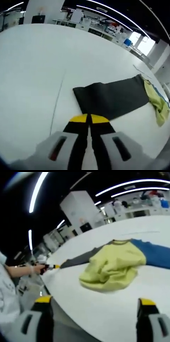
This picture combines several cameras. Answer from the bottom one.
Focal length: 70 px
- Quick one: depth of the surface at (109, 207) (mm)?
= 1975
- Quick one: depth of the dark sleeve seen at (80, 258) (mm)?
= 521
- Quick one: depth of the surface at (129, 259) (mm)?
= 216
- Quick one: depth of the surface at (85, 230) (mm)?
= 2766
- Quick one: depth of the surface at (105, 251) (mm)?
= 398
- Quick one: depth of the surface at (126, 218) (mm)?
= 1858
